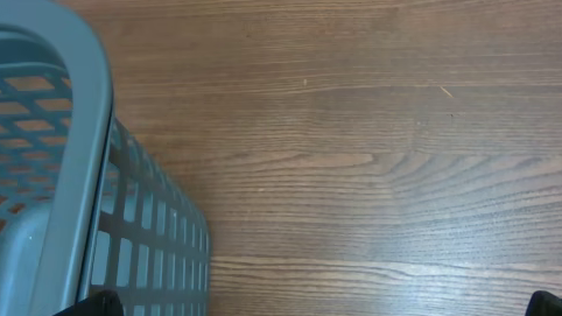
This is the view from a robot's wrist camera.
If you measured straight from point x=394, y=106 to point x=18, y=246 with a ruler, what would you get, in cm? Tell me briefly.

Estimated: 46.2 cm.

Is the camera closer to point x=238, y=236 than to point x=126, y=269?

no

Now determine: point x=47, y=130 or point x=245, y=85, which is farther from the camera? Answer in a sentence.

Point x=245, y=85 sits farther back.

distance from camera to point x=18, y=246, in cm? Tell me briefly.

Around 44.9 cm.

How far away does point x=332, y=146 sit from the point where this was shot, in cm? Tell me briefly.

Close to 44.7 cm.

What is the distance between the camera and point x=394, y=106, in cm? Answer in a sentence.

I'd say 45.1 cm.

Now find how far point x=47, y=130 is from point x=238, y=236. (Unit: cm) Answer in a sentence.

The distance is about 20.8 cm.

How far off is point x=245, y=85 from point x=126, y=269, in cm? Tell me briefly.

Estimated: 31.8 cm.

